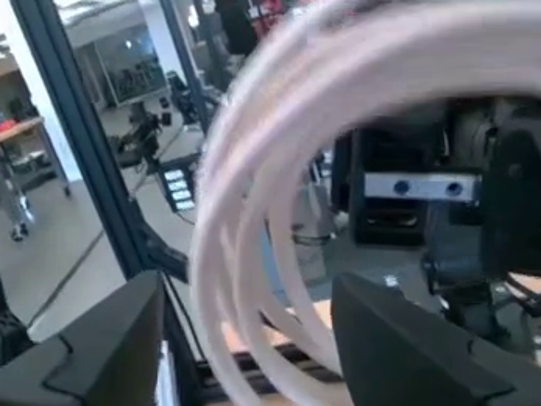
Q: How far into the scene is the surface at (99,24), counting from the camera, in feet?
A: Around 16.8 ft
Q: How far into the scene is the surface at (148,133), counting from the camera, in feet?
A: Around 6.5 ft
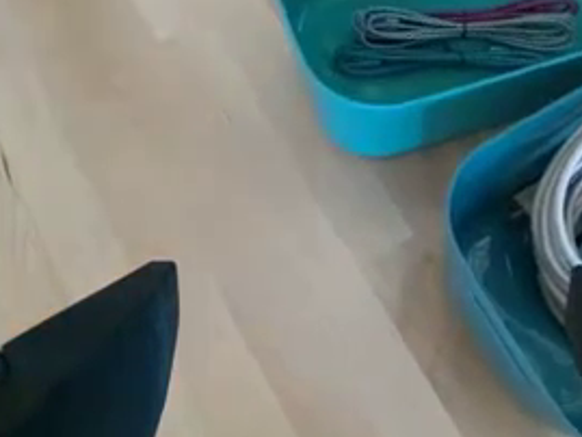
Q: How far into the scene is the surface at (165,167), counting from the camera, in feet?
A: Around 1.7 ft
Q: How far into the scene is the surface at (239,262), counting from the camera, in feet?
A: Around 1.6 ft
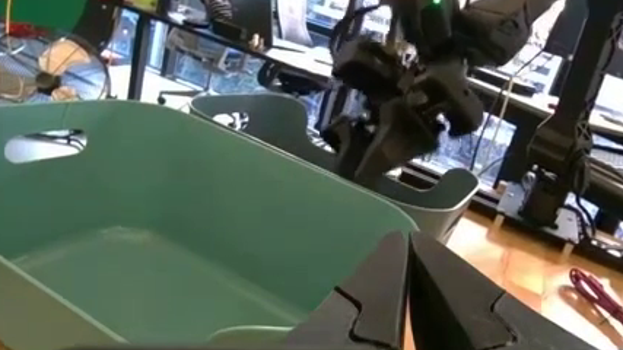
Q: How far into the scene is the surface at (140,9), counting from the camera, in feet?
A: Around 8.0 ft
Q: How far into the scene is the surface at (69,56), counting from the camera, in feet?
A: Around 8.4 ft
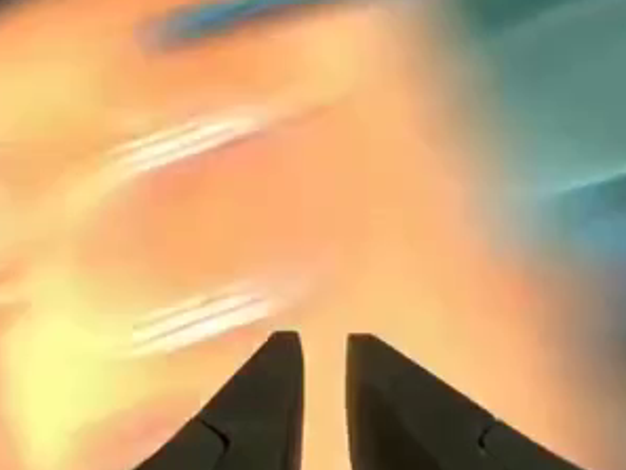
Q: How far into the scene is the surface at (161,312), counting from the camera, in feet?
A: Around 1.3 ft
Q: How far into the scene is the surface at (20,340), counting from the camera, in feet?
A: Around 1.3 ft
